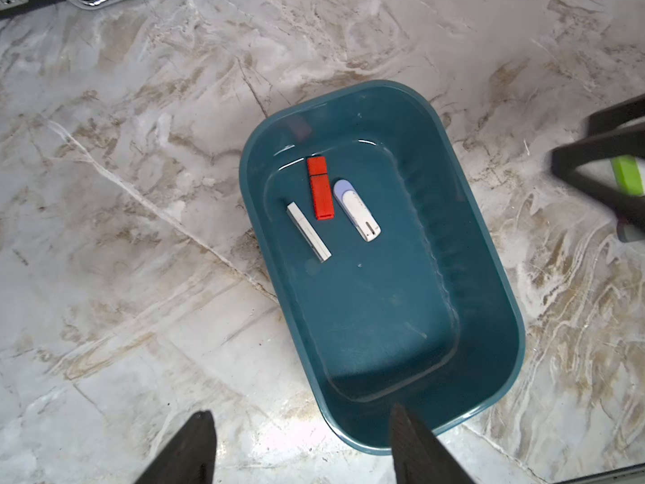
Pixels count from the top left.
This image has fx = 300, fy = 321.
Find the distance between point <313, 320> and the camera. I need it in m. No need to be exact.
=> Maybe 0.27 metres.
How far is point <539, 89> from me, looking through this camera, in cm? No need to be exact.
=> It's 34 centimetres away.
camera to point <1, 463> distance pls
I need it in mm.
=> I'd estimate 219 millimetres.
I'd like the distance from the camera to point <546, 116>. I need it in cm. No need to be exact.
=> Looks like 34 centimetres.
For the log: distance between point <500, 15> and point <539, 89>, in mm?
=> Around 87 millimetres, point to point.
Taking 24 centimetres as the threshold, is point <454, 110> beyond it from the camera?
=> yes
